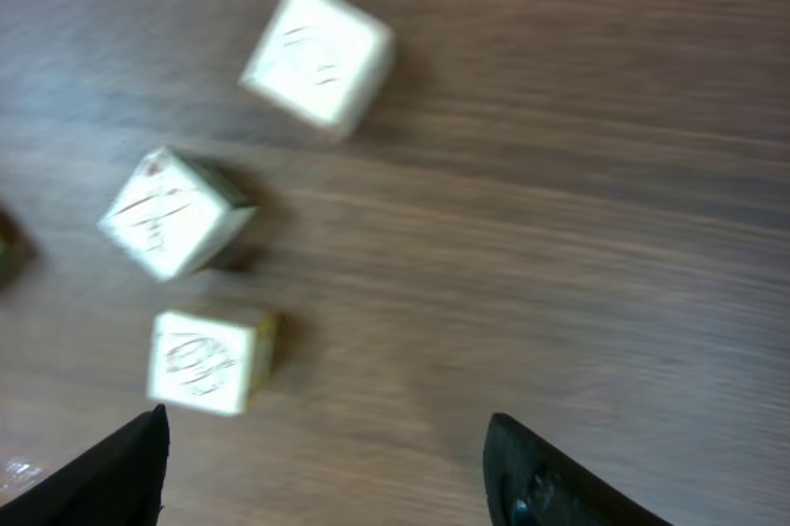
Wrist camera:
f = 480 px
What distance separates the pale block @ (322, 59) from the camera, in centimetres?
13.2
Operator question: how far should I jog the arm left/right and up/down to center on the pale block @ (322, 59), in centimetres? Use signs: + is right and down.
-0.1, -6.8
